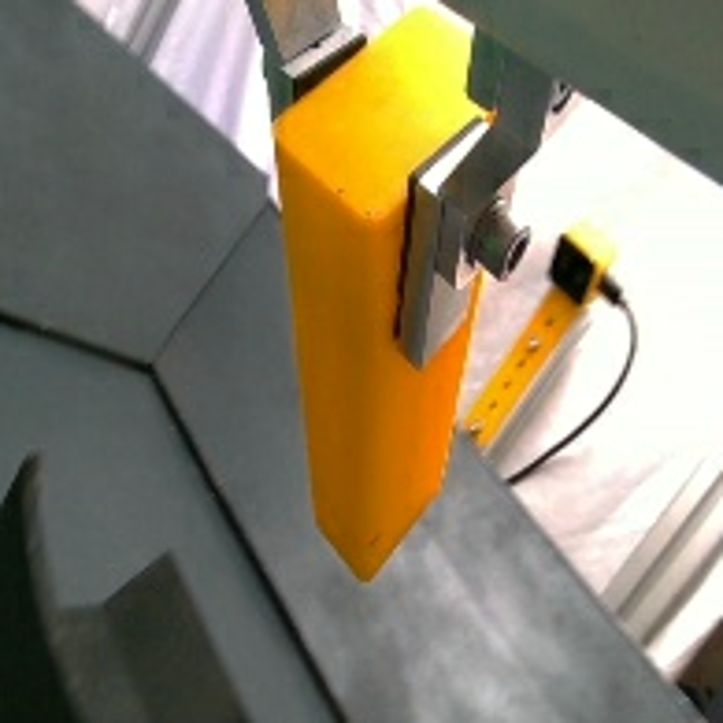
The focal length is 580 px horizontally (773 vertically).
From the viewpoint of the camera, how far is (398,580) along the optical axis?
1.422 ft

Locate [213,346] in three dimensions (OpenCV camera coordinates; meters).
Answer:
(-0.139, -0.010, 0.539)

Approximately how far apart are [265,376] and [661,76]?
0.48 meters

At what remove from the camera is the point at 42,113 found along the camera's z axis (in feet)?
1.42

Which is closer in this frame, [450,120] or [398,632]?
[450,120]

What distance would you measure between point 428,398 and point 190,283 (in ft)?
1.43

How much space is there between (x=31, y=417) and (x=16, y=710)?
20.1 centimetres

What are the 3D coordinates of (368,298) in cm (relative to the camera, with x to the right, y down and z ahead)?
(0.1, -1.0, 12.3)

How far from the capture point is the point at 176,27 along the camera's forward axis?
37.26 inches

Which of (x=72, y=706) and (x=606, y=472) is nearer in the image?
(x=72, y=706)

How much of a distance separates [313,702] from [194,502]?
0.474ft

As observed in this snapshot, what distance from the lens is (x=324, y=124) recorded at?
122 millimetres

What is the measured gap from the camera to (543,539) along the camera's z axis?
1.544 ft

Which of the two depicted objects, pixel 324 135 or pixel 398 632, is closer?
pixel 324 135

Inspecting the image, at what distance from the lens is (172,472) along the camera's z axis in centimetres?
44.5

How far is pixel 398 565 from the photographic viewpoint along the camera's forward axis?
0.44 metres

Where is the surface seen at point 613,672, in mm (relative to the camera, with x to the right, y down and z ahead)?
(180, 167, 415)

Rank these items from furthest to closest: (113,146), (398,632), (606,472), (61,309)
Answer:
(606,472) > (113,146) > (61,309) > (398,632)

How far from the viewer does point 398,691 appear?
39.0 cm

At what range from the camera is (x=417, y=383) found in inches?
6.35

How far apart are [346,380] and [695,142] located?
0.314ft

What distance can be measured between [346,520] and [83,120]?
1.280 ft

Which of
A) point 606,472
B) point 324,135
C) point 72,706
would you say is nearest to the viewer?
point 324,135
